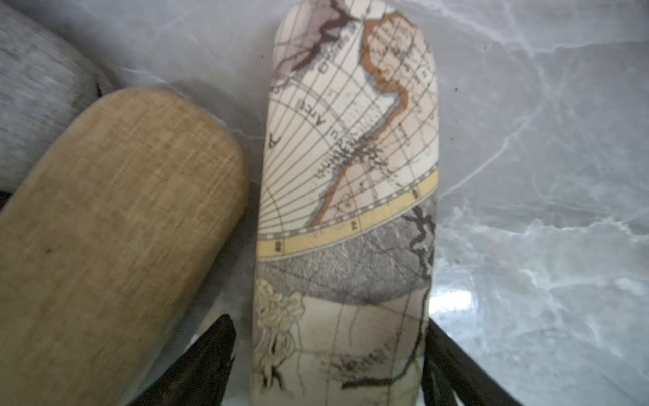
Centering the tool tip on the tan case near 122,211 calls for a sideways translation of 6.2 centimeters left.
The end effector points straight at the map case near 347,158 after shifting 0.7 centimeters right and 6.8 centimeters up.
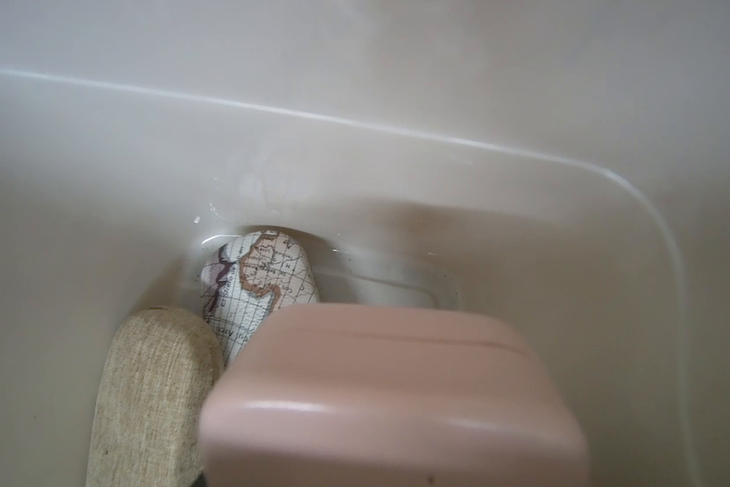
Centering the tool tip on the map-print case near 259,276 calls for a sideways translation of 5.5 centimeters left.
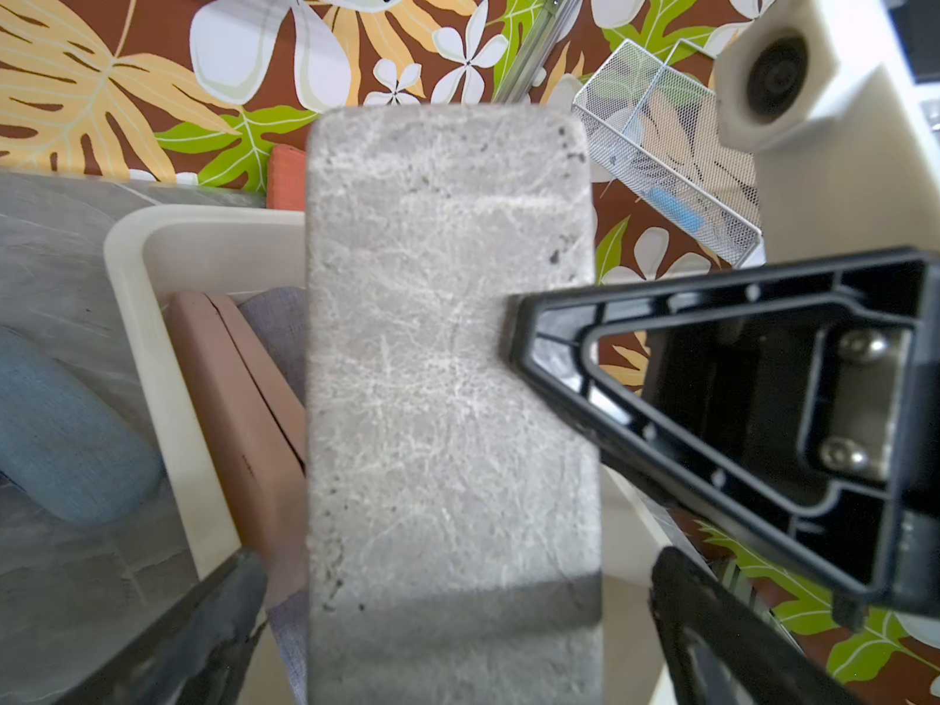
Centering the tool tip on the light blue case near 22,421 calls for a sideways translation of 26.3 centimeters left.
